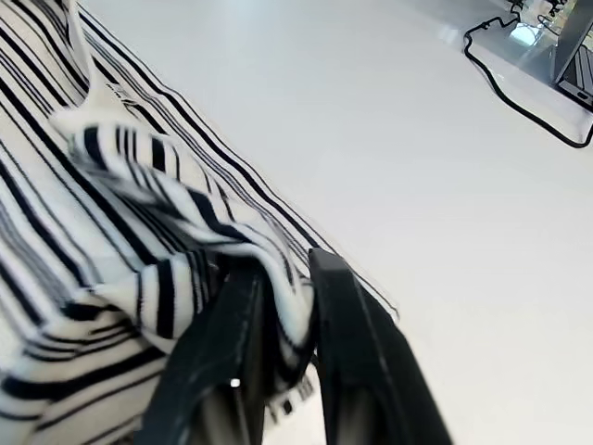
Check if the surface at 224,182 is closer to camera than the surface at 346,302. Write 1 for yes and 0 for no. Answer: 0
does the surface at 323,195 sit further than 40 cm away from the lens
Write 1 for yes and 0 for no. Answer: 0
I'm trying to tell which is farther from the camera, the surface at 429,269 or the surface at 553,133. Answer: The farther one is the surface at 553,133.
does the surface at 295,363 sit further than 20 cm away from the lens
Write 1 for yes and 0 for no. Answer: 0
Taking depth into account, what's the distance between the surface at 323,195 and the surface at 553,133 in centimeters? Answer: Just about 32.5 cm.
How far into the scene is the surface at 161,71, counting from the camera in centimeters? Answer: 21.4 cm or so.
